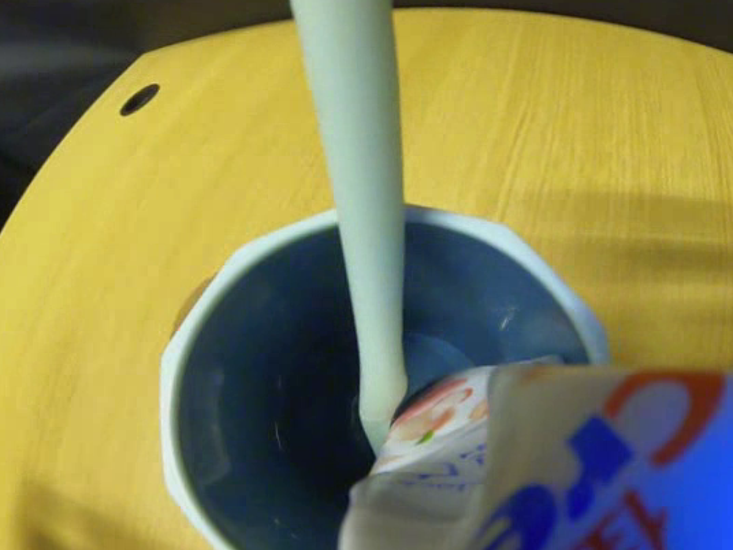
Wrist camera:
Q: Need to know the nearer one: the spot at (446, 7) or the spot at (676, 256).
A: The closer one is the spot at (676, 256).
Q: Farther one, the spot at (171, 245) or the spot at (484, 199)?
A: The spot at (171, 245) lies farther out.
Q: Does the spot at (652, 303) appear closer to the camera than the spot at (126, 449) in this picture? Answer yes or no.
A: Yes
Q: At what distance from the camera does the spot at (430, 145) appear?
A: Close to 27.9 centimetres.
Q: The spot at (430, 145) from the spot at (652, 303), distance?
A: That's roughly 17.7 centimetres.
